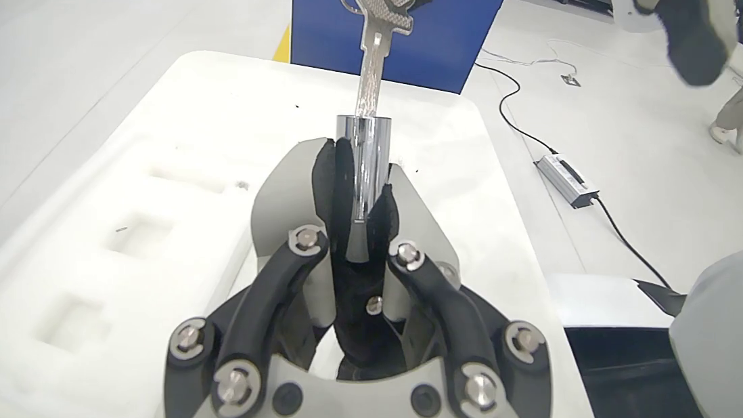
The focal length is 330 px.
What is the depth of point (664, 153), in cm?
189.6
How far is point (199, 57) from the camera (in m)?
0.62
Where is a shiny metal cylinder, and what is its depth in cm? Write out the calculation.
Pixel: (367, 135)
Edge pixels: (359, 262), (364, 117)
Size in pixels = sqrt((364 - 359)**2 + (262 - 117)**2) = 145 px
Physical size ~ 4.6 cm
Depth = focal length * physical size / size in pixels = 330 * 4.6 / 145 = 10.5 cm
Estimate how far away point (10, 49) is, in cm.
147.6
